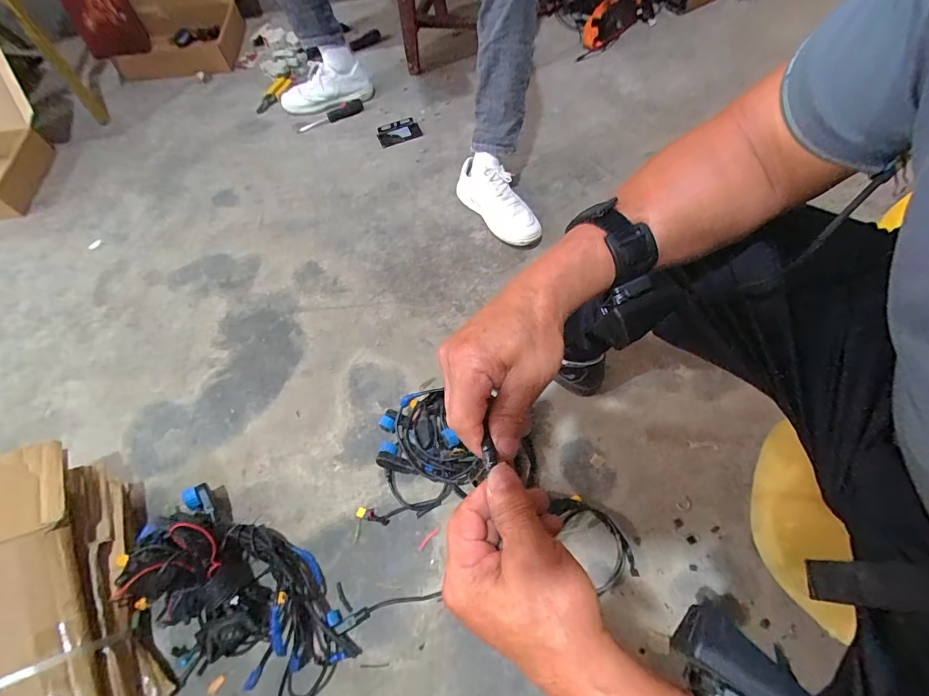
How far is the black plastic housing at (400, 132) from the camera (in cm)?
118.1
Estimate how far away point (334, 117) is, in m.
1.221
